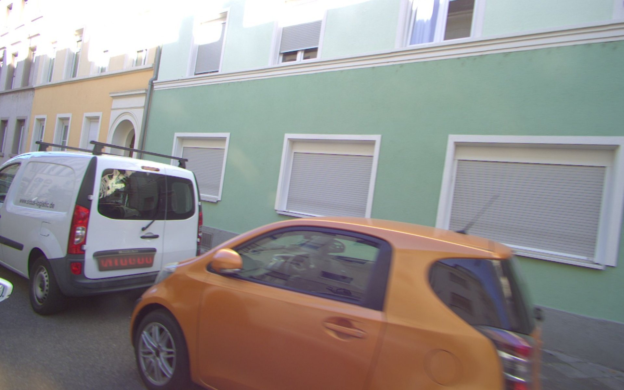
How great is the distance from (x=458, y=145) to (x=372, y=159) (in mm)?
1506

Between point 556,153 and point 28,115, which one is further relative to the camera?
point 28,115

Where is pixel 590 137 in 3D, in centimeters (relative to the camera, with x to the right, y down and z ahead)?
(372, -85, 430)

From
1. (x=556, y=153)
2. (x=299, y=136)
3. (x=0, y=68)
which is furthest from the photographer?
(x=0, y=68)

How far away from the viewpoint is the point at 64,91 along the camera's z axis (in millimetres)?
12919

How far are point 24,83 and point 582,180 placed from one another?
21.6 meters

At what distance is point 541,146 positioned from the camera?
464cm

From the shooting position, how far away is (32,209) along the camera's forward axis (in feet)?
12.2

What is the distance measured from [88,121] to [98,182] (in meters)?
10.8

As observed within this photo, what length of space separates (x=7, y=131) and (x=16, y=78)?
257 cm

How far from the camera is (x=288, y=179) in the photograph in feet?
23.2

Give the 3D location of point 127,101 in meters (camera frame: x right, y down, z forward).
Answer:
(-5.98, -3.17, 10.34)

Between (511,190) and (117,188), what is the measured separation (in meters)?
5.35

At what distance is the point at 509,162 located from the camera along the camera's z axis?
493cm

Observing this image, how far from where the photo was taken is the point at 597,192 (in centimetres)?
437

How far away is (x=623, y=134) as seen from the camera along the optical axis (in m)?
4.15

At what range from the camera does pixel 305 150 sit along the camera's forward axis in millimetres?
6900

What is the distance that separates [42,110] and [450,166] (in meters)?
16.8

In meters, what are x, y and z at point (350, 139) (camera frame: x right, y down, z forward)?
(0.71, -1.18, 6.11)

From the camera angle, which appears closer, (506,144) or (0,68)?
(506,144)

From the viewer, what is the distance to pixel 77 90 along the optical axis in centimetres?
1236

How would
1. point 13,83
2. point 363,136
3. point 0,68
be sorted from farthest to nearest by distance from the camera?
point 0,68 > point 13,83 > point 363,136
